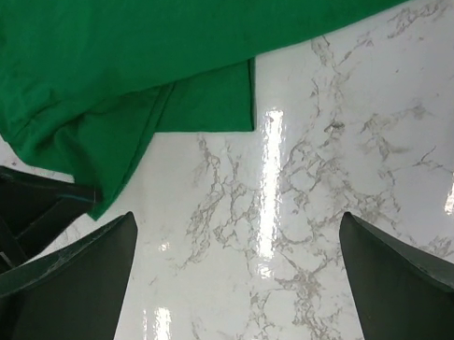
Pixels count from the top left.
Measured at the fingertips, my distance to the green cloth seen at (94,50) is 24.0 cm.
